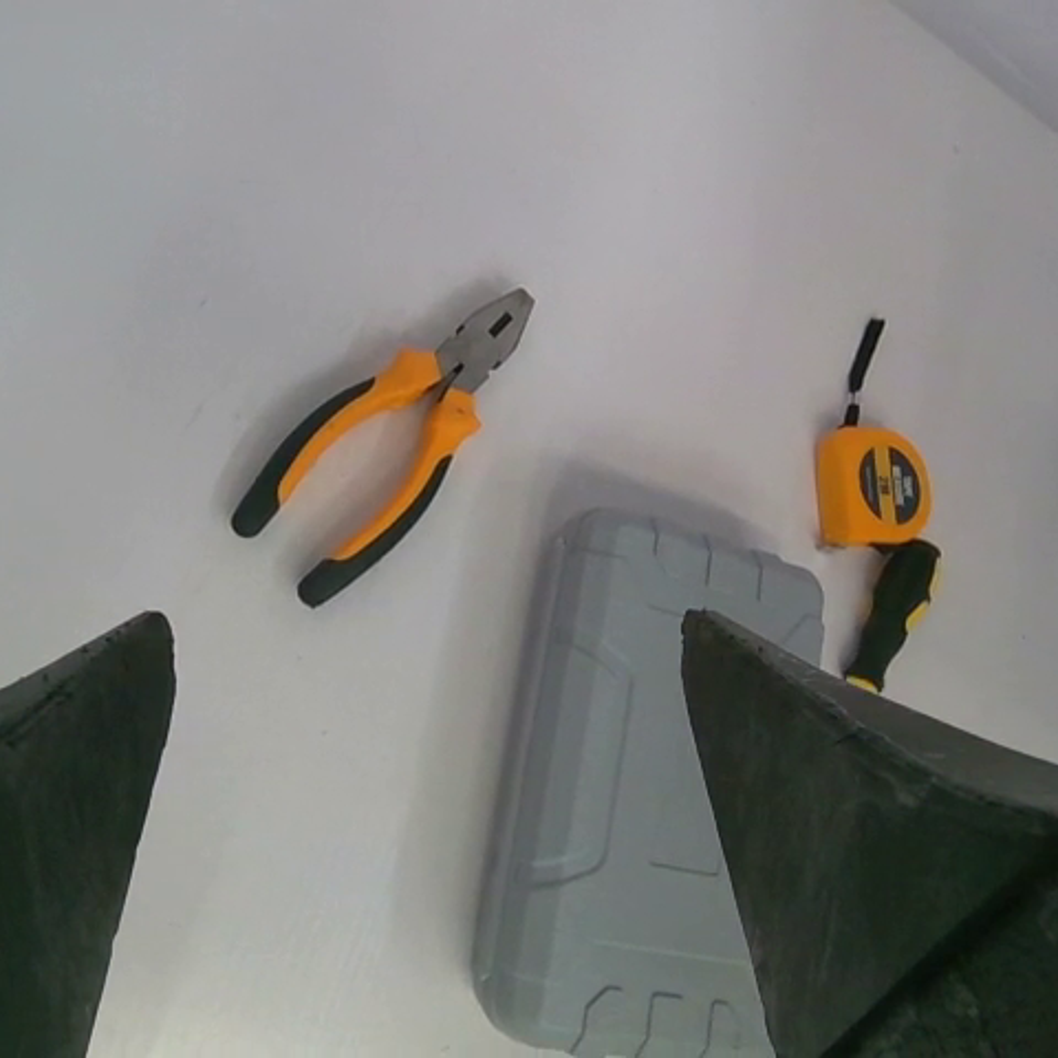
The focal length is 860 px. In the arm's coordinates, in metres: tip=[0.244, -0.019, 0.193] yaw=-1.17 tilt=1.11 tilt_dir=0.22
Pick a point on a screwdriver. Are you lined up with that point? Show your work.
Screwdriver: pixel (909, 578)
Going straight down, the gripper lands at: (264, 676)
Error right in the picture ≈ 0.306 m
Error up in the picture ≈ 0.047 m
Picture right, in the arm's axes = (cos(yaw), sin(yaw)) = (cos(-1.17), sin(-1.17)) = (0.390, -0.921)
Picture up, in the arm's axes = (-sin(yaw), cos(yaw)) = (0.921, 0.390)
Move = error right × picture right + error up × picture up = 0.306 × (0.390, -0.921) + 0.047 × (0.921, 0.390) = (0.163, -0.263) m
New position = tip + move = (0.244, -0.019) + (0.163, -0.263) = (0.407, -0.282) m
Distance to move = √(0.163² + (-0.263)²) = 0.309 m
Lined up (within 0.02 m)? 0.309 ≥ 0.02, so no
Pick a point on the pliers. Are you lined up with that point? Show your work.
Pliers: pixel (448, 375)
Going straight down, the gripper lands at: (264, 676)
Error right in the picture ≈ 0.069 m
Error up in the picture ≈ 0.123 m
Picture right, in the arm's axes = (cos(yaw), sin(yaw)) = (cos(-1.17), sin(-1.17)) = (0.390, -0.921)
Picture up, in the arm's axes = (-sin(yaw), cos(yaw)) = (0.921, 0.390)
Move = error right × picture right + error up × picture up = 0.069 × (0.390, -0.921) + 0.123 × (0.921, 0.390) = (0.140, -0.016) m
New position = tip + move = (0.244, -0.019) + (0.140, -0.016) = (0.384, -0.035) m
Distance to move = √(0.140² + (-0.016)²) = 0.141 m
Lined up (within 0.02 m)? 0.141 ≥ 0.02, so no
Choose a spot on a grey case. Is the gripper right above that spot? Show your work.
Grey case: pixel (611, 937)
Going straight down, the gripper lands at: (264, 676)
Error right in the picture ≈ 0.116 m
Error up in the picture ≈ -0.092 m
Picture right, in the arm's axes = (cos(yaw), sin(yaw)) = (cos(-1.17), sin(-1.17)) = (0.390, -0.921)
Picture up, in the arm's axes = (-sin(yaw), cos(yaw)) = (0.921, 0.390)
Move = error right × picture right + error up × picture up = 0.116 × (0.390, -0.921) + (-0.092) × (0.921, 0.390) = (-0.039, -0.143) m
New position = tip + move = (0.244, -0.019) + (-0.039, -0.143) = (0.205, -0.162) m
Distance to move = √((-0.039)² + (-0.143)²) = 0.148 m
Lined up (within 0.02 m)? 0.148 ≥ 0.02, so no
